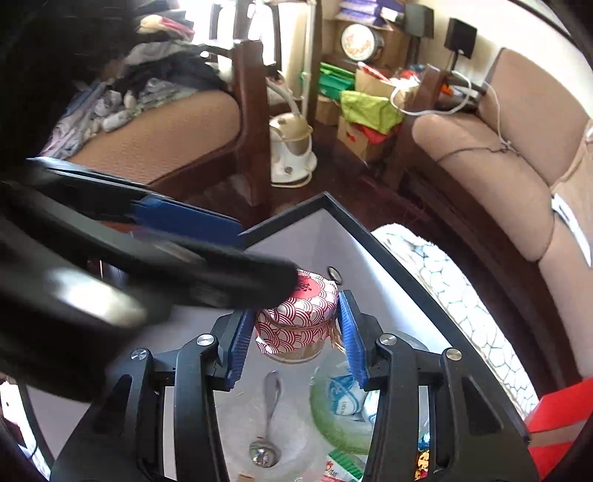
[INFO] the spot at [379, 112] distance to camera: 80.5 centimeters.
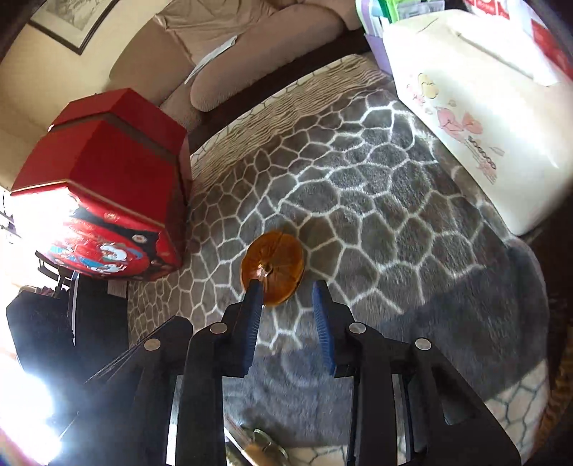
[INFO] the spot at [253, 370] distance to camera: 16.8 centimeters.
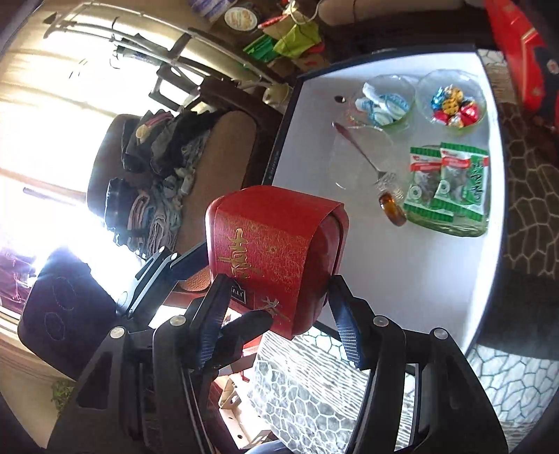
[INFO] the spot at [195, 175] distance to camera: 78.3 centimeters.
